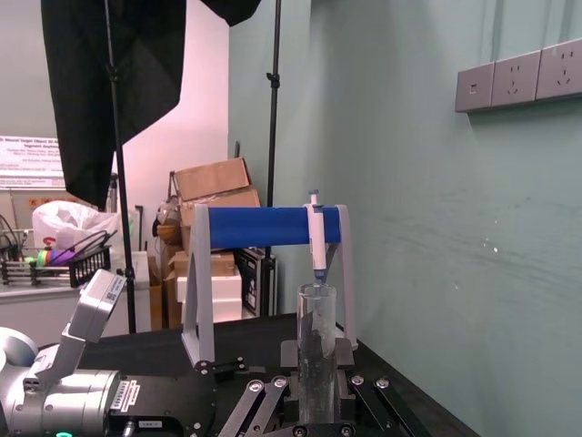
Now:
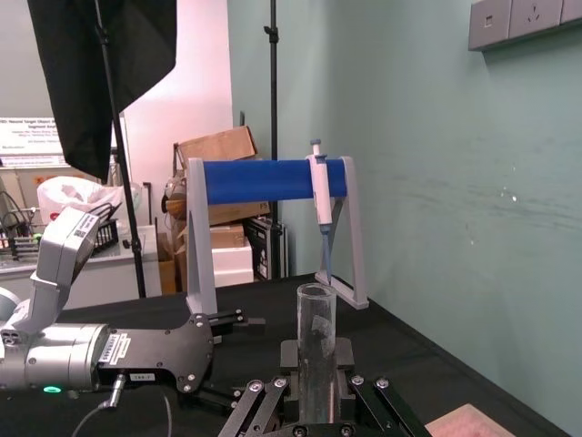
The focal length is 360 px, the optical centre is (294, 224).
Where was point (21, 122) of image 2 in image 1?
[17, 141]
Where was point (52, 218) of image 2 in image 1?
[45, 242]
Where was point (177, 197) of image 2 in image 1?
[170, 222]
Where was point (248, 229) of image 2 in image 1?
[239, 258]
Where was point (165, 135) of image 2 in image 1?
[160, 160]
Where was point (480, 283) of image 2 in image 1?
[463, 327]
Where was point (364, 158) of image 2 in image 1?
[355, 199]
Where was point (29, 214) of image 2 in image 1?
[21, 236]
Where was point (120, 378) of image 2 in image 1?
[129, 425]
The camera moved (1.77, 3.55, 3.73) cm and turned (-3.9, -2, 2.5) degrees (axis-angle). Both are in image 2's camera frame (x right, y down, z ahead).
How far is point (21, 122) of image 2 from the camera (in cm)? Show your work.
Same point in image 1: (17, 141)
Lens distortion: small
Corrected for the turn = (17, 141) rotated by (3.9, 2, -2.5) degrees = (28, 129)
Shift in x = 28 - 21 = 7 px, too small to triangulate
Estimated depth ~ 229.7 cm
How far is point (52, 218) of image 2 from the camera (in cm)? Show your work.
Same point in image 1: (45, 242)
Lens distortion: small
Corrected for the turn = (45, 242) rotated by (3.9, 2, -2.5) degrees = (64, 228)
Shift in x = 64 - 52 = 12 px
Pixels from centre = 64 - 294 = -230 px
Depth = (focal length * move right - pixels from centre * move ahead) / shift = (360 * 1.77 - (-230) * 3.73) / 12 = (637.2 - (-857.9)) / 12 = 1495.1 / 12 = 124.6 cm
